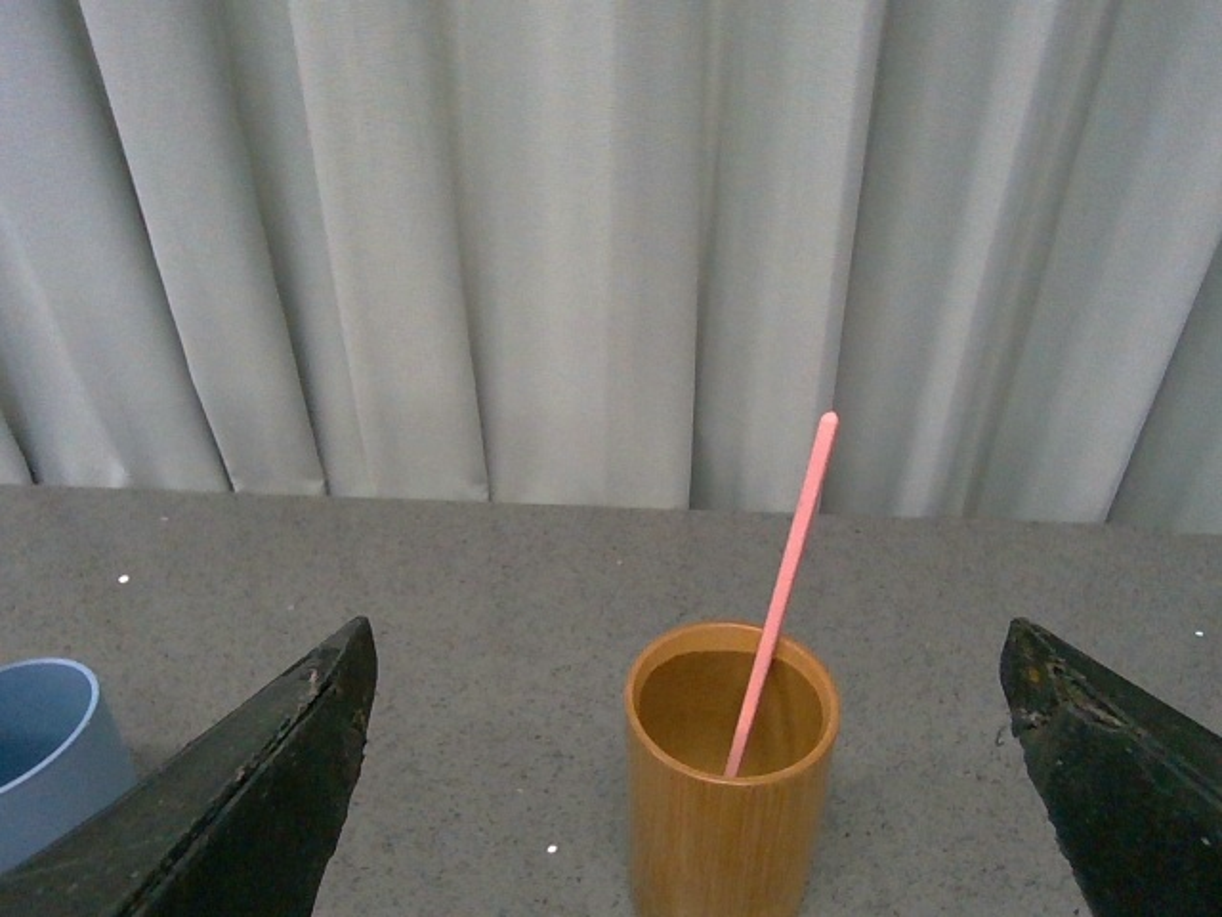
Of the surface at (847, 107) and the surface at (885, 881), the surface at (885, 881) is lower.
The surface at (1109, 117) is twenty-nine centimetres above the work surface.
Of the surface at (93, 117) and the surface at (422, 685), the surface at (93, 117) is higher.
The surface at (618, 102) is thirty-one centimetres above the work surface.
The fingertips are twenty-eight centimetres off the work surface.
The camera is thirty-six centimetres above the work surface.
